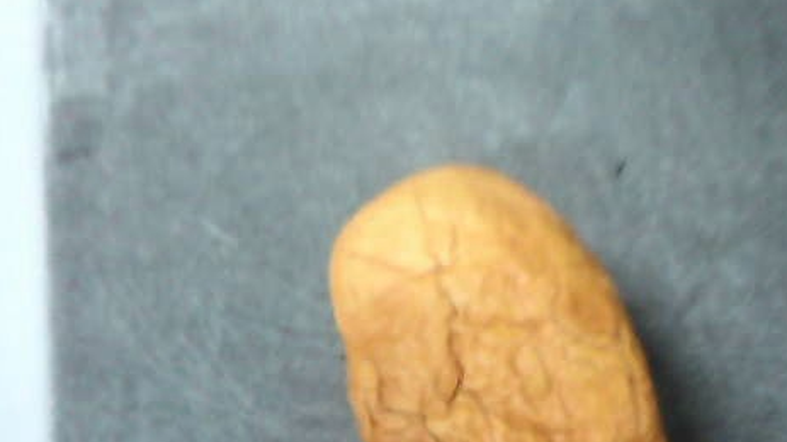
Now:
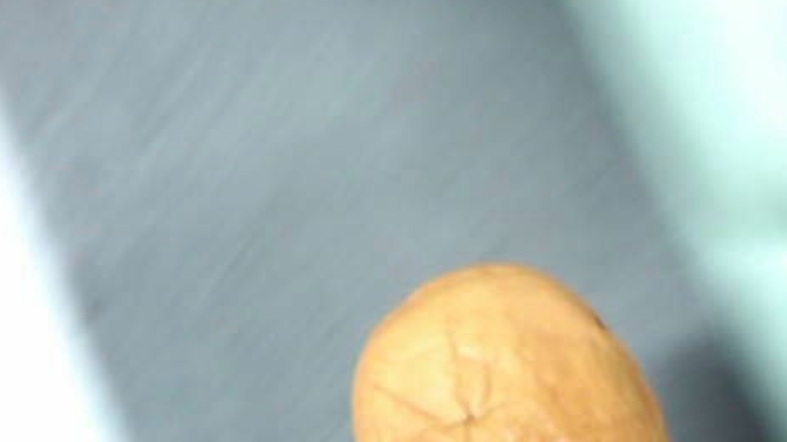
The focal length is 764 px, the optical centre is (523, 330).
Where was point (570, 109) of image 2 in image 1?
out of view
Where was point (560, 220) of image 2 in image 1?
[764, 119]
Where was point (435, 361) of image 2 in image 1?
moved
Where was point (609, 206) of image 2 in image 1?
out of view
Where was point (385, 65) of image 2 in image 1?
out of view
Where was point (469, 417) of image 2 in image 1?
moved
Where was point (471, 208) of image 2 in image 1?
[638, 89]
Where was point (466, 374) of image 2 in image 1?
moved
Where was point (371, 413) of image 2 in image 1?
moved
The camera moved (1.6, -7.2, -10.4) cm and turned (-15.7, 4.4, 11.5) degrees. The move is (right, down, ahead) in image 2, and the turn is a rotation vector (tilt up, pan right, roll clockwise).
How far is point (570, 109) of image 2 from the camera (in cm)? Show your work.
Same point in image 1: out of view, so can't triangulate
Estimated depth ≈ 27.9 cm
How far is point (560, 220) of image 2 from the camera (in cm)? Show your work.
Same point in image 1: (764, 119)
Lens distortion: small
Without the rotation = (764, 119) rotated by (15.7, -4.4, -11.5) degrees = (654, -169)
Disparity in y = -169 - 220 = -389 px
Pixels from centre = -169 - 330 = -499 px
Depth = (focal length * move down - pixels from centre * move ahead) / disparity = (764 * (-7.2) - (-499) * (-10.4)) / (-389) = (-5500.8 - 5189.6) / (-389) = -10690.4 / (-389) = 27.5 cm
